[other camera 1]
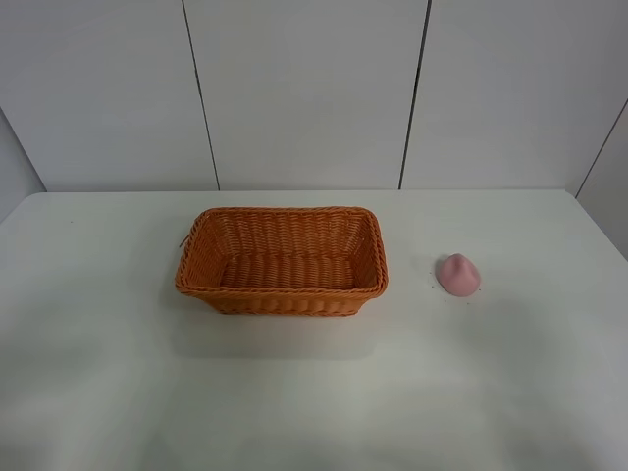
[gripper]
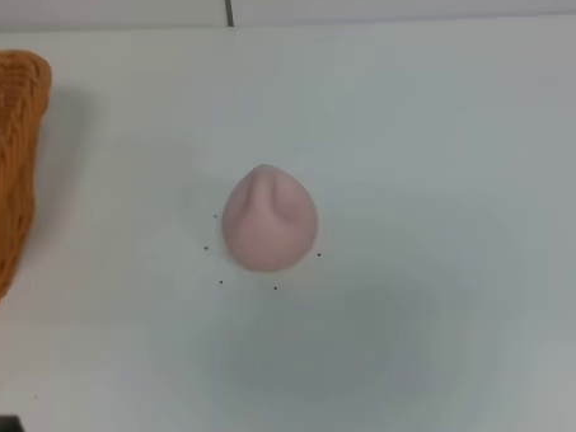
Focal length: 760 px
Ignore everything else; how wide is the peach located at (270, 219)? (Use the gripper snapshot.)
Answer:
66 mm
